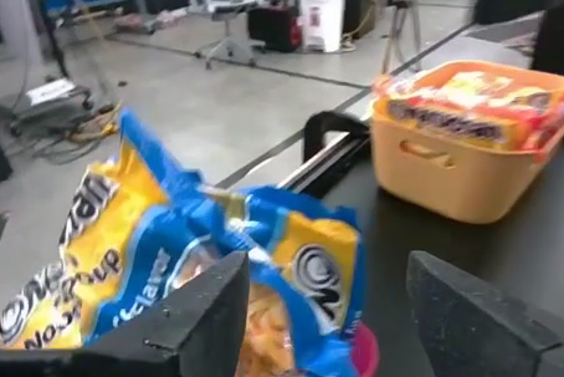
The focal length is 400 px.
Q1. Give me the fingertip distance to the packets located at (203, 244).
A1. 1.8 inches

